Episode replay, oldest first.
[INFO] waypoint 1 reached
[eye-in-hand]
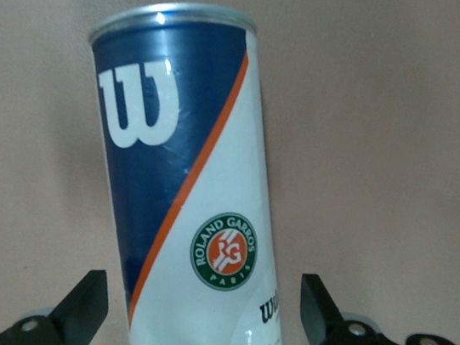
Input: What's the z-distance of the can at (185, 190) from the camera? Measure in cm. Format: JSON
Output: {"estimate_cm": 12.2}
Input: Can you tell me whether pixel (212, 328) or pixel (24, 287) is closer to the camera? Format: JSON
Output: {"estimate": "pixel (212, 328)"}
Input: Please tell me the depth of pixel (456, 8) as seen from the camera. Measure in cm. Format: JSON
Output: {"estimate_cm": 20.6}
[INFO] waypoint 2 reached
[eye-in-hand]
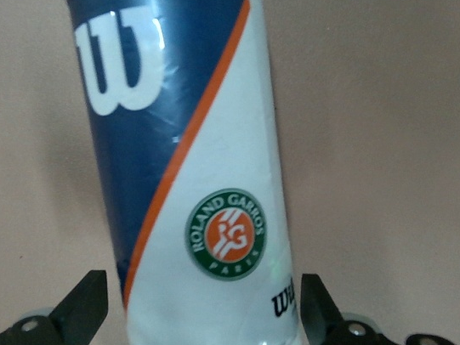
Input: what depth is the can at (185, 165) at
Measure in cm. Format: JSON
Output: {"estimate_cm": 10.2}
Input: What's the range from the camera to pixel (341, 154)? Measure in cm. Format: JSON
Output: {"estimate_cm": 18.3}
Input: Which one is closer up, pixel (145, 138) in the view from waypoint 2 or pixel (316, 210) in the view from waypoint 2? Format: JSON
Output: {"estimate": "pixel (145, 138) in the view from waypoint 2"}
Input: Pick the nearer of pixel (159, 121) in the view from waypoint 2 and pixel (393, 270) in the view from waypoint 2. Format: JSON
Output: {"estimate": "pixel (159, 121) in the view from waypoint 2"}
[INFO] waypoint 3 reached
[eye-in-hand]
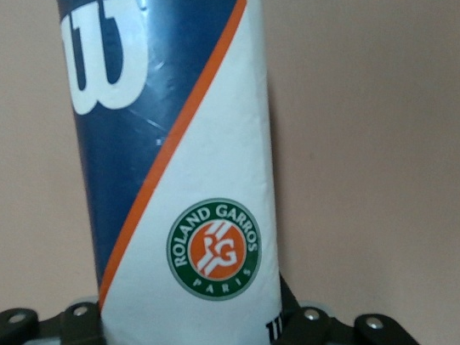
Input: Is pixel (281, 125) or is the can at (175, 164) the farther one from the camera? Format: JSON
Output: {"estimate": "pixel (281, 125)"}
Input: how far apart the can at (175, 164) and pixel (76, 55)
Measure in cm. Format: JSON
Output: {"estimate_cm": 4.3}
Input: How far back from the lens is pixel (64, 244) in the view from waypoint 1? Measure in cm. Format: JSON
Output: {"estimate_cm": 19.5}
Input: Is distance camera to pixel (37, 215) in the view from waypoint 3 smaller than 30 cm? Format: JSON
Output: {"estimate": true}
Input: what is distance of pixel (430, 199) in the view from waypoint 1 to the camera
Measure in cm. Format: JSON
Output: {"estimate_cm": 21.3}
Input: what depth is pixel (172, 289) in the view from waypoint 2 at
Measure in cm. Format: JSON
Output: {"estimate_cm": 10.7}
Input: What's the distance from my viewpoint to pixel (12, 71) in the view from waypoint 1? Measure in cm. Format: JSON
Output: {"estimate_cm": 18.6}
